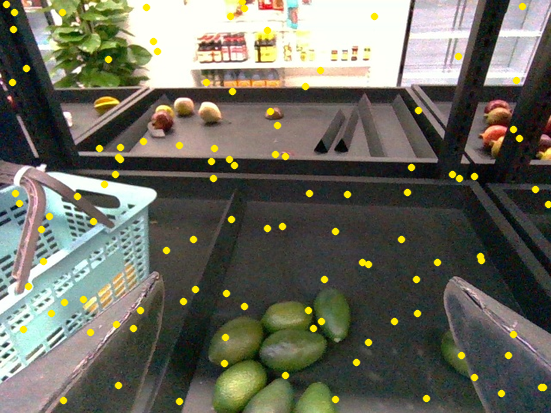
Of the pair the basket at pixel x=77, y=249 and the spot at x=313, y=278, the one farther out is the spot at x=313, y=278.
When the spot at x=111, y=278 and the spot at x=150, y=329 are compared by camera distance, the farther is the spot at x=111, y=278.
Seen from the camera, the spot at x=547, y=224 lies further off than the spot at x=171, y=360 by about 13.2 inches.
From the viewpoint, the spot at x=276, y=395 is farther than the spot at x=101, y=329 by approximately 14.6 inches.
